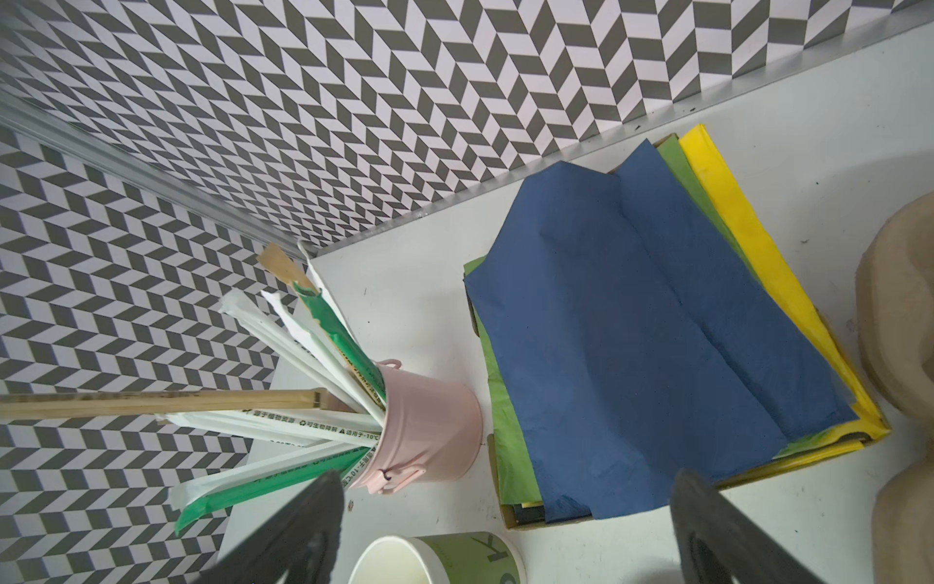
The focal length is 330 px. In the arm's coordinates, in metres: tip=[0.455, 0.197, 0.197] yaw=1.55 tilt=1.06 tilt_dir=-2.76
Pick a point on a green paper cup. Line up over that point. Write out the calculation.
Green paper cup: at (455, 558)
Where the gripper would land: (597, 486)
Gap right in the picture ≈ -0.098 m
Gap up in the picture ≈ -0.038 m
Picture right, in the arm's axes = (cos(yaw), sin(yaw)) = (cos(1.55), sin(1.55)) = (0.021, 1.000)
Picture up, in the arm's axes = (-sin(yaw), cos(yaw)) = (-1.000, 0.021)
Move = gap right · picture right + gap up · picture up = -0.098 · (0.021, 1.000) + (-0.038) · (-1.000, 0.021) = (0.036, -0.099) m
New position = tip + move = (0.455, 0.197) + (0.036, -0.099) = (0.491, 0.098) m
Length of the move = √(0.036² + (-0.099)²) = 0.105 m
Lined up already (within 0.02 m)? 0.105 ≥ 0.02, so no
